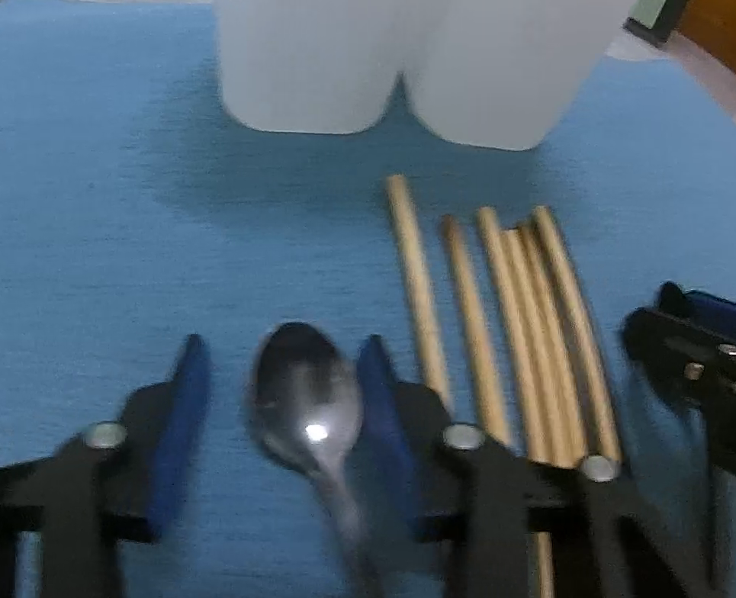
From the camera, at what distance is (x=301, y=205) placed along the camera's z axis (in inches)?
6.00

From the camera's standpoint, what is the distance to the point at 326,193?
15.7 cm

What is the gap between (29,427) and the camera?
0.331 feet

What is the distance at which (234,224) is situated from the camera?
144 millimetres

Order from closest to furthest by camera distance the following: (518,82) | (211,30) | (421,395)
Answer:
(421,395)
(518,82)
(211,30)

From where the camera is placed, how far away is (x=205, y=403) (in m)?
0.114

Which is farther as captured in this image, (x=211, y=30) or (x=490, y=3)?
(x=211, y=30)

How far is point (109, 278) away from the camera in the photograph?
12.6 centimetres

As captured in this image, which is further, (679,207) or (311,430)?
(679,207)

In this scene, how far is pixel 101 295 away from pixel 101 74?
0.366 feet

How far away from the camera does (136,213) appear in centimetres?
13.8

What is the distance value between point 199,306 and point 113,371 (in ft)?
0.104

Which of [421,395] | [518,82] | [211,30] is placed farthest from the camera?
[211,30]

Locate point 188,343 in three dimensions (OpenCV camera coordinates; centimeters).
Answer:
(-4.5, 1.2, 11.4)

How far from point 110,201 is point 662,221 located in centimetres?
23.9

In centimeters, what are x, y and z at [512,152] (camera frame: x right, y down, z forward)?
(6.3, -6.0, 18.8)

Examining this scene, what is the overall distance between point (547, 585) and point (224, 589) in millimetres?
87

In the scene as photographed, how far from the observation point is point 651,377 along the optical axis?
150 mm

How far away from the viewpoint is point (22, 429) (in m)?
0.100

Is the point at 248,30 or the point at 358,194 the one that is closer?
the point at 248,30

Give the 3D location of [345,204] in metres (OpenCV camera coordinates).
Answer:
(-0.007, -0.032, 0.156)

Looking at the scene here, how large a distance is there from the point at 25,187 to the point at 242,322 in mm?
97

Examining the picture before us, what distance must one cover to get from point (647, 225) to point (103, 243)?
0.735ft
